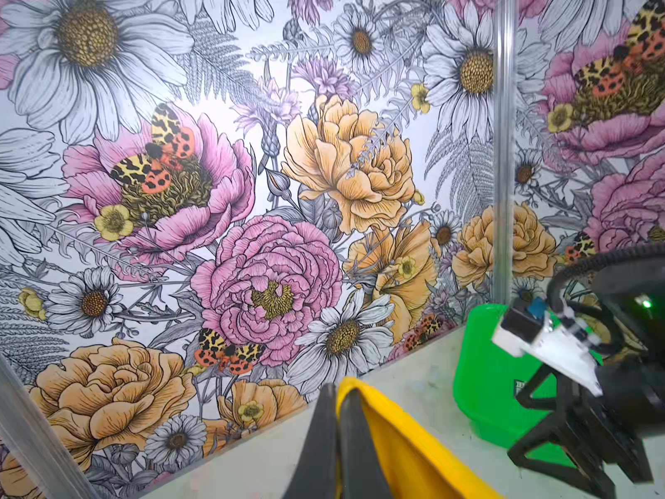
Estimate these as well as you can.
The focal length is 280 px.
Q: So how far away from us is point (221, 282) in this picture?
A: 62.5 cm
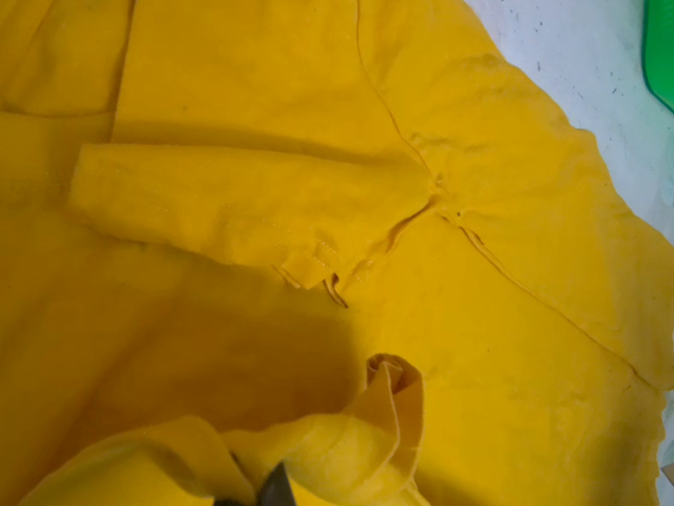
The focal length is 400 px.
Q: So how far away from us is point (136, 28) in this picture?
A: 13.0 cm
